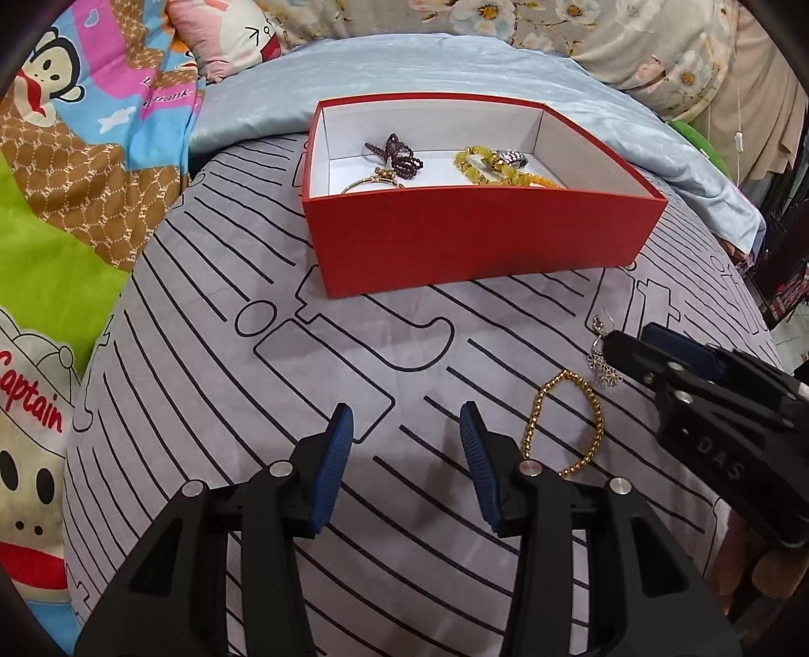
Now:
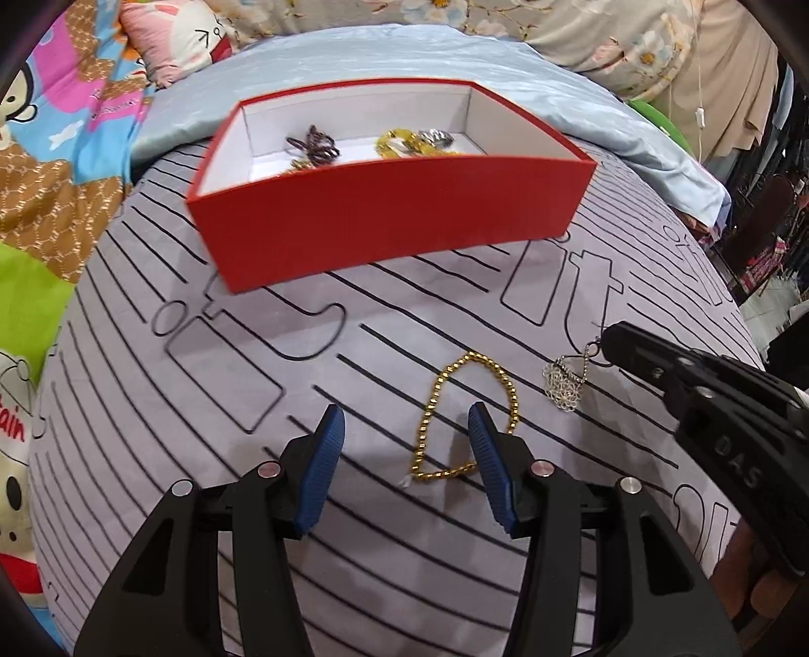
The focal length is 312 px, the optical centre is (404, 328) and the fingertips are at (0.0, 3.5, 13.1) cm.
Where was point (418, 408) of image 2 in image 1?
[522, 420]
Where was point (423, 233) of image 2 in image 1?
[514, 255]
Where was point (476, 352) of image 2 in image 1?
[569, 371]
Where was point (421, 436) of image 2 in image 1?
[526, 446]
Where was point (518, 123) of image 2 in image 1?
[591, 151]
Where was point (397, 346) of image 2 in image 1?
[503, 363]
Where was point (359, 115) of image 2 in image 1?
[439, 128]
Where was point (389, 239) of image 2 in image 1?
[483, 258]
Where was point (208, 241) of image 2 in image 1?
[315, 244]
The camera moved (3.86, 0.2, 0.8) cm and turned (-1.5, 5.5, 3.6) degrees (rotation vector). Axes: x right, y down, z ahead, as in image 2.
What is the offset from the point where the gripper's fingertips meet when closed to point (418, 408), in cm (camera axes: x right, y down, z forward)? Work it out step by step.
Same point in image 1: (522, 420)
Lens distortion: too large to triangulate
Depth ≈ 13.2 cm
Right of the camera = (x − centre x) × depth / focal length = (418 − 404) × 13.2 / 312 = 0.6 cm
Down from the camera = (y − centre y) × depth / focal length = (408 − 328) × 13.2 / 312 = 3.4 cm
From the fingertips = (right, down, depth) − fingertips = (0.6, 3.4, 13.2) − (0.0, 3.5, 13.1) = (0.6, -0.1, 0.1) cm
Between the fingers? yes
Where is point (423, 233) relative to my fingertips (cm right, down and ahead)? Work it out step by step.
Same point in image 1: (514, 255)
Lens distortion: too large to triangulate
Depth ≈ 16.3 cm
Right of the camera = (x − centre x) × depth / focal length = (423 − 404) × 16.3 / 312 = 1.0 cm
Down from the camera = (y − centre y) × depth / focal length = (233 − 328) × 16.3 / 312 = -5.0 cm
From the fingertips = (right, down, depth) − fingertips = (1.0, -5.0, 16.3) − (0.0, 3.5, 13.1) = (1.0, -8.5, 3.2) cm
Between the fingers? no
